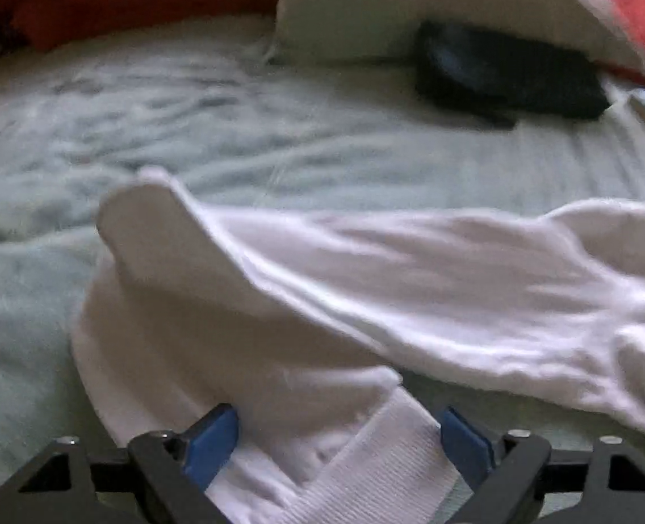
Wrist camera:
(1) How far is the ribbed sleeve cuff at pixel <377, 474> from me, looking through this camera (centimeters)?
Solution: About 12.7 centimeters
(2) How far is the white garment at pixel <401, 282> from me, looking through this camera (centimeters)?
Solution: About 18.2 centimeters
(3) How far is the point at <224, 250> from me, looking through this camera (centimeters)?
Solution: About 14.5 centimeters
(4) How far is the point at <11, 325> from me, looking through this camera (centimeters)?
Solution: About 18.2 centimeters
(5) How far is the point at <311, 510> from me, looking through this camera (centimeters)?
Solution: About 12.1 centimeters
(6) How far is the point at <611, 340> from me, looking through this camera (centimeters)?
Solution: About 16.5 centimeters
